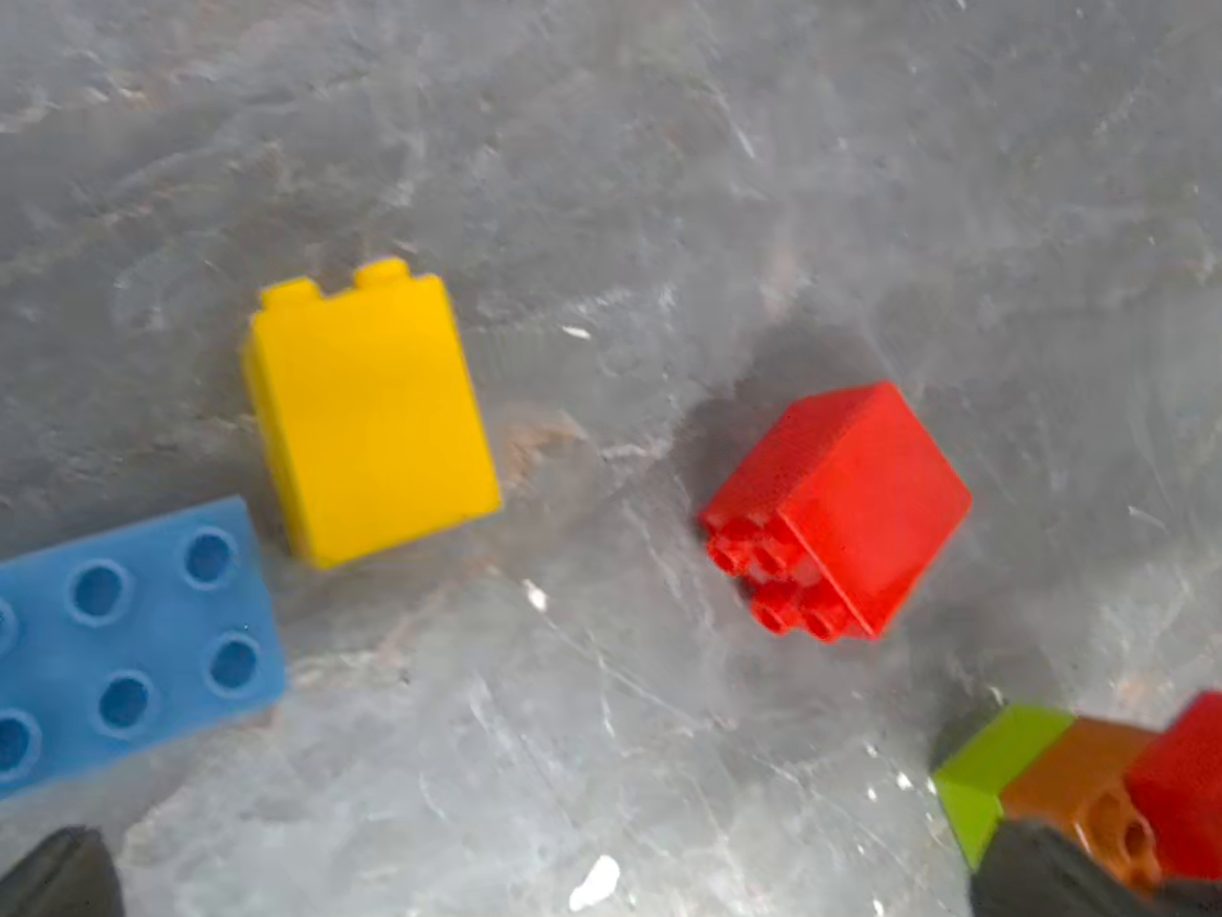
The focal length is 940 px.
- Would the yellow brick near (361, 387) make it through a 0.64 in-wide passage? Yes or no?
= No
- Checking: how far is the blue brick near (9, 676) from the yellow brick near (361, 387)? Use inches. Number only.
= 2.5
